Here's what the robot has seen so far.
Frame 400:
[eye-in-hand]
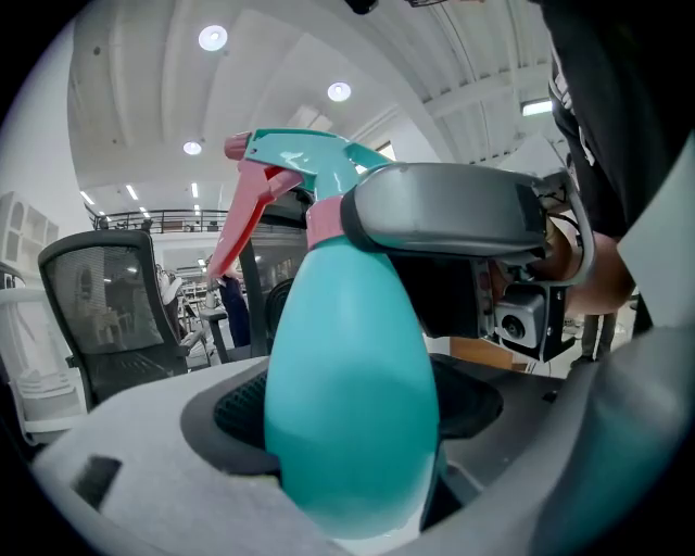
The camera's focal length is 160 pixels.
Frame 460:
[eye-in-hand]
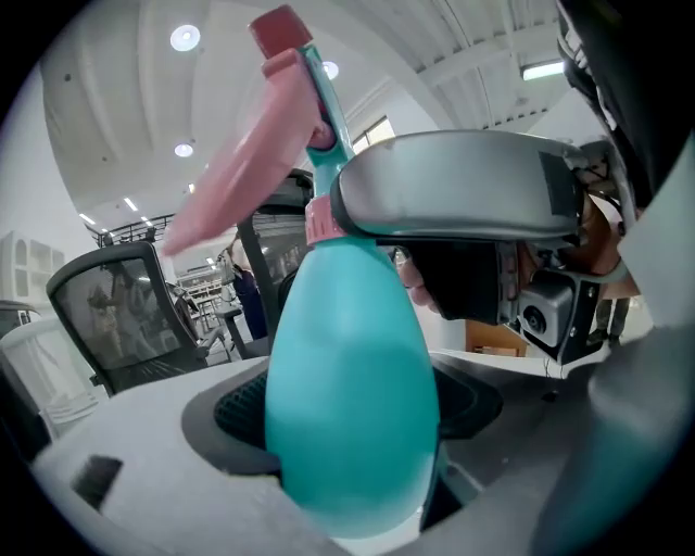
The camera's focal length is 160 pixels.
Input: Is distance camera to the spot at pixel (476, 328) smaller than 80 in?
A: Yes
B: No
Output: A: Yes
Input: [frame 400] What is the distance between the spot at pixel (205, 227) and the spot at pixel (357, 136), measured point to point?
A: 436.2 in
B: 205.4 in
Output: B: 205.4 in
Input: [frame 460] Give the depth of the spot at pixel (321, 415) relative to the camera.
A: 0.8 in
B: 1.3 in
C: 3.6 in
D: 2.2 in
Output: D: 2.2 in
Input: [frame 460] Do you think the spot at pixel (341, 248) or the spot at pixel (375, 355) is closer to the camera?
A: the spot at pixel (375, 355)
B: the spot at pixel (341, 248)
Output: A: the spot at pixel (375, 355)
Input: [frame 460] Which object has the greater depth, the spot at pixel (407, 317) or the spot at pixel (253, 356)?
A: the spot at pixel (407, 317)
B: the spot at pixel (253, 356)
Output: B: the spot at pixel (253, 356)
